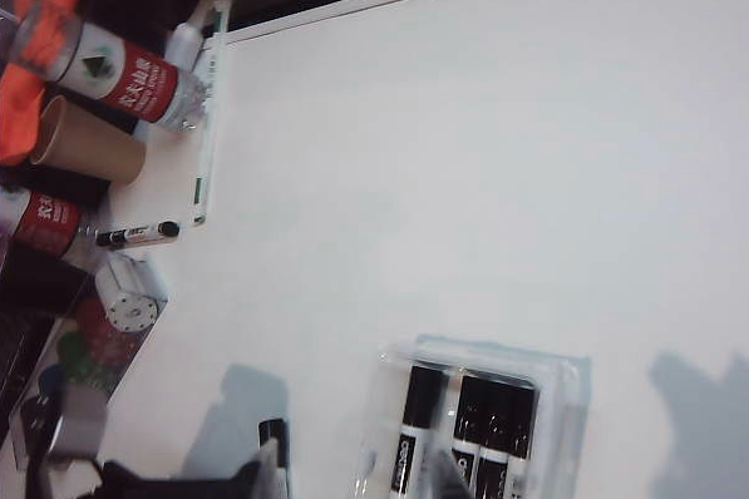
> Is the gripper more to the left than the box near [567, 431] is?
yes
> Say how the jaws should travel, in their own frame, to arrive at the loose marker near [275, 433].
left: 79 mm / down: 220 mm / forward: 188 mm
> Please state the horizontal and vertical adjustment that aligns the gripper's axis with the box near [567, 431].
right: 81 mm / down: 132 mm
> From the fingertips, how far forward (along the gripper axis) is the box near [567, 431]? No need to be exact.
around 118 mm
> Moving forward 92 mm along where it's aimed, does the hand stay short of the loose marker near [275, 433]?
yes
